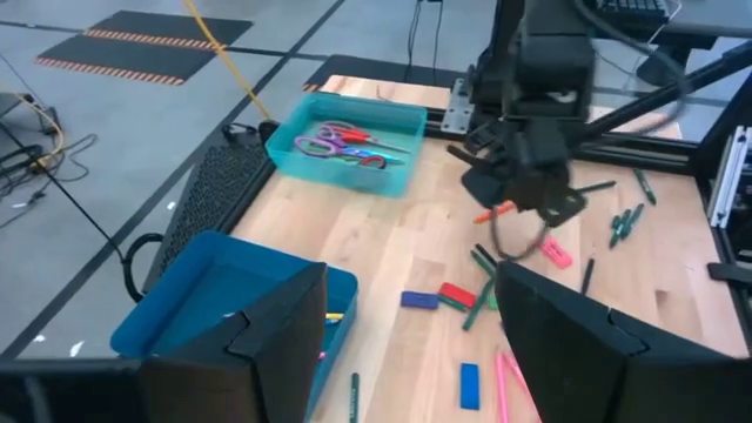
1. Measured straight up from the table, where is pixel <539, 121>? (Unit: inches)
It's 9.8 inches up.
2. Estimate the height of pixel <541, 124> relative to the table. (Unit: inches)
Its height is 9.7 inches.
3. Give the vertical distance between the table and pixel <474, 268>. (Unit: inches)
Its height is 0.0 inches.
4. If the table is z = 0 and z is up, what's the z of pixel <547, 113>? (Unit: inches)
It's 10.0 inches up.
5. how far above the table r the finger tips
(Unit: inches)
I'd estimate 15.1 inches.
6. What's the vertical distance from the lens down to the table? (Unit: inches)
The camera is at 18.9 inches.
